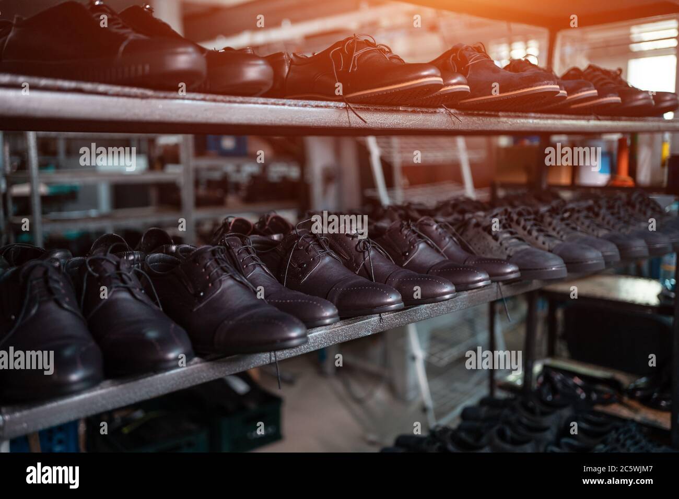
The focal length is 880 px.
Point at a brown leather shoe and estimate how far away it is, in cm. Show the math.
Position in the image: (219, 303)
Edges: (147, 257), (291, 347)
Size in pixels = sqrt((291 - 147)^2 + (347 - 257)^2) = 170 px
Real size: about 23.9 cm
Depth = focal length * real size / size in pixels = 880 * 23.9 / 170 = 123.7 cm
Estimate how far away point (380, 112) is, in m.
1.38
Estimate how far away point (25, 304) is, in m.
1.13
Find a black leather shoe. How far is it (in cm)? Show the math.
Position in the image: (355, 74)
Edges: (274, 67), (443, 81)
Size in pixels = sqrt((443 - 274)^2 + (81 - 67)^2) = 170 px
Real size: about 25.7 cm
Depth = focal length * real size / size in pixels = 880 * 25.7 / 170 = 133.0 cm
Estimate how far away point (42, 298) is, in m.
1.14
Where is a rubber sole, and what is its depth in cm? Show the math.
Position in the image: (384, 93)
Edges: (285, 97), (443, 85)
Size in pixels = sqrt((443 - 285)^2 + (97 - 85)^2) = 158 px
Real size: about 24.2 cm
Depth = focal length * real size / size in pixels = 880 * 24.2 / 158 = 134.8 cm
